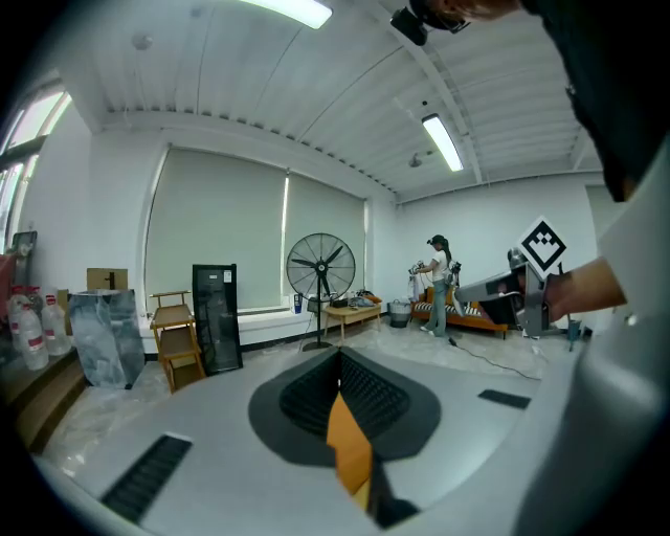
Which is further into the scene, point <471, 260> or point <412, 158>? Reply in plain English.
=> Point <471, 260>, I'd say.
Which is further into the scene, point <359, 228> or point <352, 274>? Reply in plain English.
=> Point <359, 228>, I'd say.
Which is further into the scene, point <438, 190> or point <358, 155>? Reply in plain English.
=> Point <438, 190>, I'd say.
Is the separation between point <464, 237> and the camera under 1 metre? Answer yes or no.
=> no
